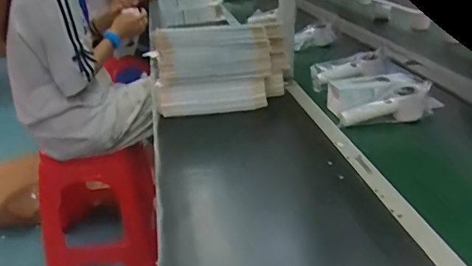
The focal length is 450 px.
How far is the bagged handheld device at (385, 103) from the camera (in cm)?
85.3
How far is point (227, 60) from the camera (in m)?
0.86
